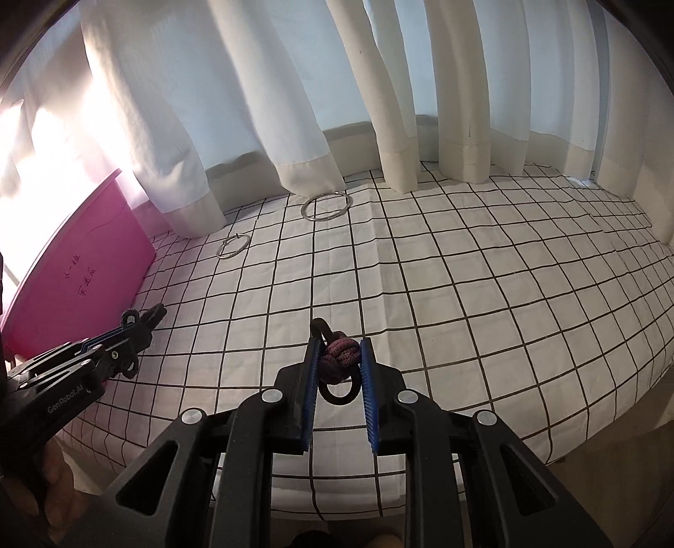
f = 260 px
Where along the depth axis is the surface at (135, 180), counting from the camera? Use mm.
365 millimetres
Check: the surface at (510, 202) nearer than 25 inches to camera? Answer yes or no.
yes
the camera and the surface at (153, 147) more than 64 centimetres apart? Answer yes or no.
no
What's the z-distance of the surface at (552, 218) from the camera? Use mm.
264 millimetres
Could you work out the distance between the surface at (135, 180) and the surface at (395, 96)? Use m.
0.488 metres
